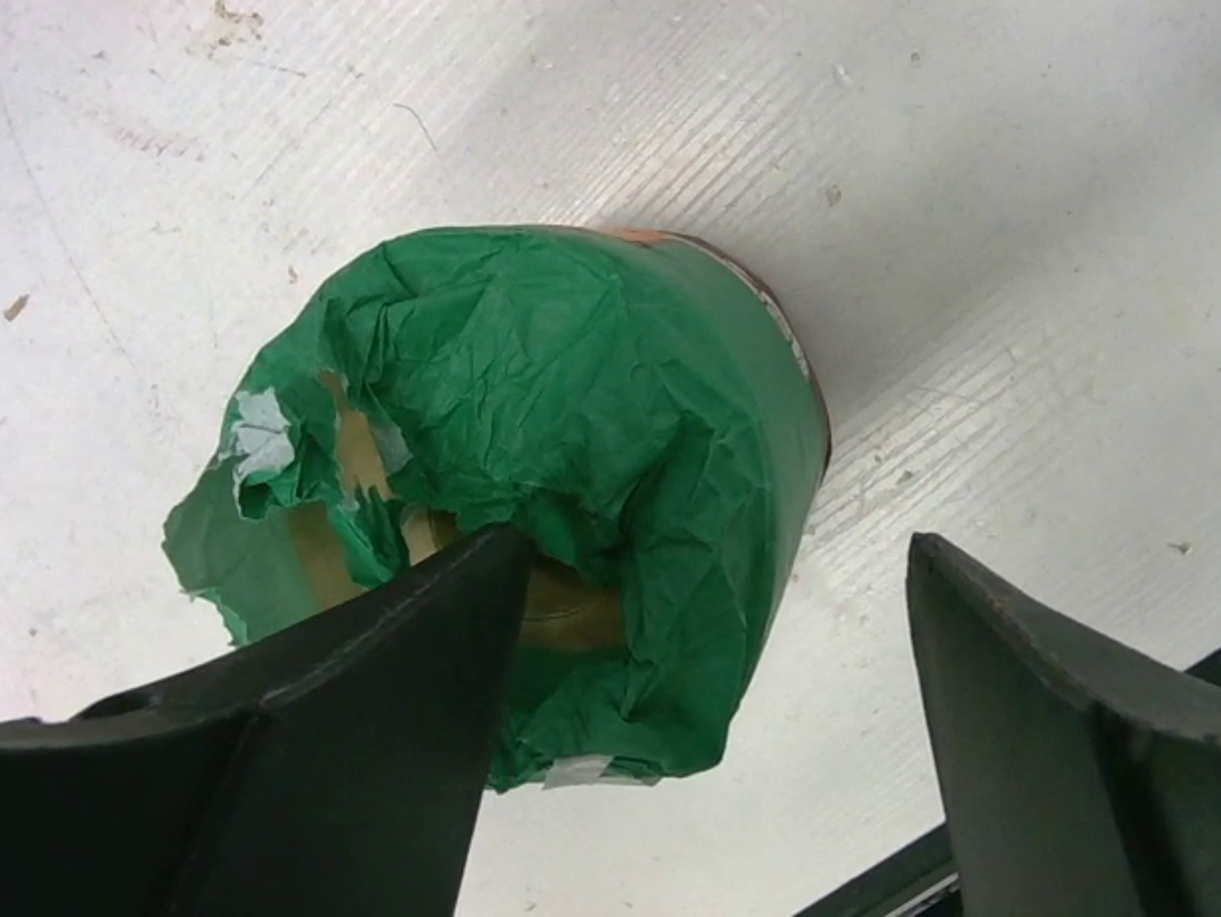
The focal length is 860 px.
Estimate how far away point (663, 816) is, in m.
0.319
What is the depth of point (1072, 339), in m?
0.258
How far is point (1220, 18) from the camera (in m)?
0.231
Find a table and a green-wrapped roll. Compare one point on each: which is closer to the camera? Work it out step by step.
Table: at (1198, 201), depth: about 24.4 cm
Green-wrapped roll: at (581, 442), depth: about 14.2 cm
Depths: 14.2 < 24.4
Closer: green-wrapped roll
